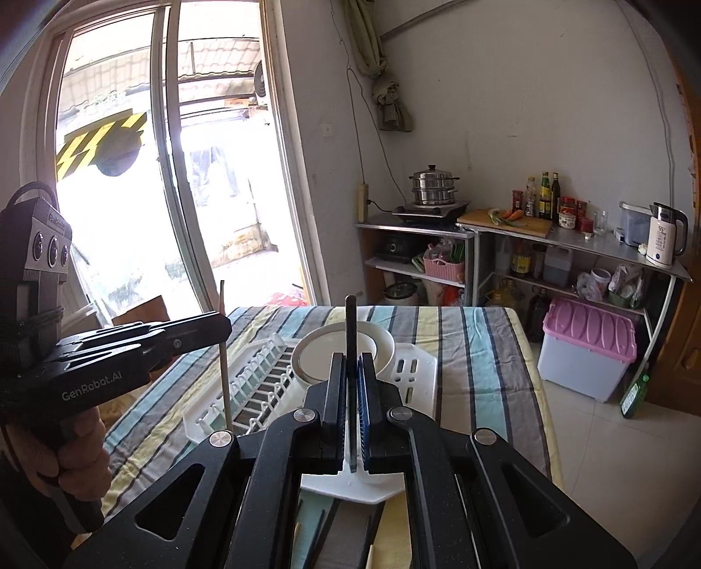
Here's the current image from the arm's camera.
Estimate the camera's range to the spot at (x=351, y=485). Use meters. approximately 0.256 m
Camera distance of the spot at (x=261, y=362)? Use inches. approximately 18.7 in
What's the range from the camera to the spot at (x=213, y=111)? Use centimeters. approximately 226.3 cm
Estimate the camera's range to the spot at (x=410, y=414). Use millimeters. approximately 79 mm
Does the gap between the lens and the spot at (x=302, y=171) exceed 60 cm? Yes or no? yes
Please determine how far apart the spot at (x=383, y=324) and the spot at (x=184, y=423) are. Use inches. approximately 17.2 in
